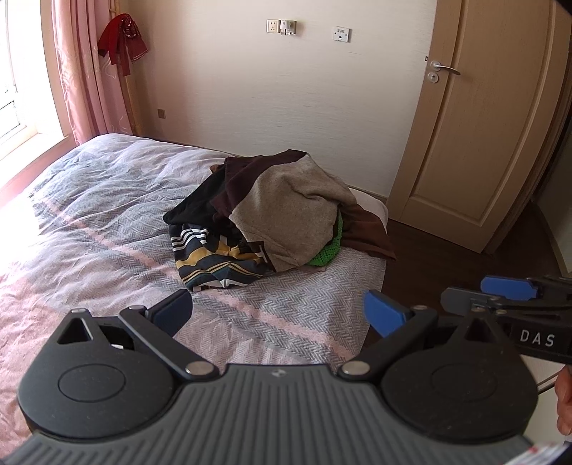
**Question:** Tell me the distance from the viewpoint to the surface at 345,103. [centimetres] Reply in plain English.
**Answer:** It's about 120.7 cm away.

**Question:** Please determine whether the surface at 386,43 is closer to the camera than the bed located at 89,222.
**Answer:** no

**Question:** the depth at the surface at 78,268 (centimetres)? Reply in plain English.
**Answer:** It's about 52.2 cm away.

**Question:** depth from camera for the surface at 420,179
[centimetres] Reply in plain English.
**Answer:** About 126.2 cm from the camera.

